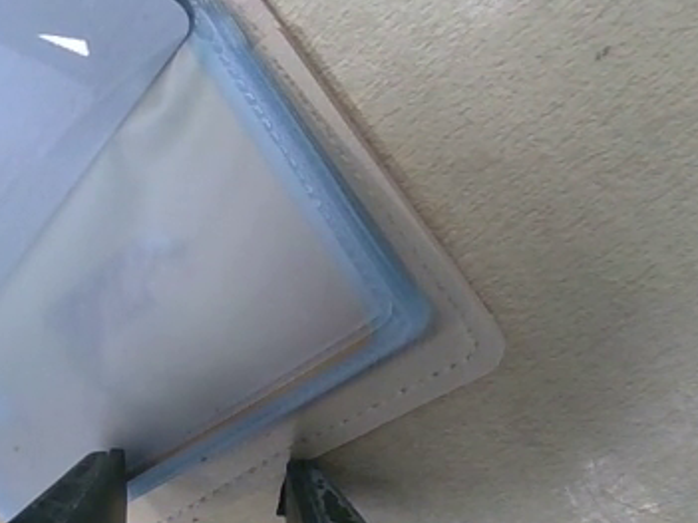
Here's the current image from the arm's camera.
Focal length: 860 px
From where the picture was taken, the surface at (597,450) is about 0.132 m away.
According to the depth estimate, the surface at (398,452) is 0.142 m from the camera.
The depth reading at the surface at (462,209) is 0.125 m.
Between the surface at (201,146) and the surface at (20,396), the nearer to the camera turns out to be the surface at (201,146).
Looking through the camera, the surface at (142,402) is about 0.144 m away.
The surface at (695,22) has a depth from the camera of 0.110 m.
